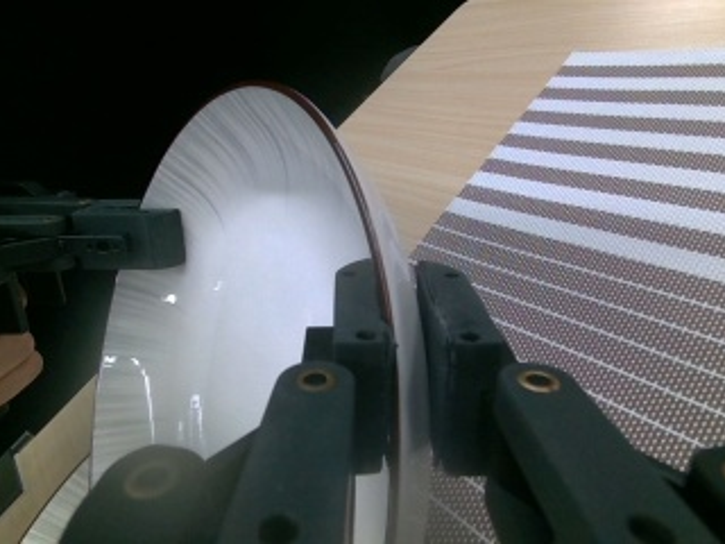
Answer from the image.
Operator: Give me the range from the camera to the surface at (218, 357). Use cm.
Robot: Roughly 20.3 centimeters.
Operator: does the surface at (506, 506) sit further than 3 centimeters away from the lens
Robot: yes
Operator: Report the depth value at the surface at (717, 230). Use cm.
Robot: I'd estimate 20.0 centimeters.
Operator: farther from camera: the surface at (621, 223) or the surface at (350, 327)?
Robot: The surface at (621, 223), I'd say.
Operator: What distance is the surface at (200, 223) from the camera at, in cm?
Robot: 20.3 centimeters from the camera.
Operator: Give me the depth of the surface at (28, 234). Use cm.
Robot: 18.5 centimeters.
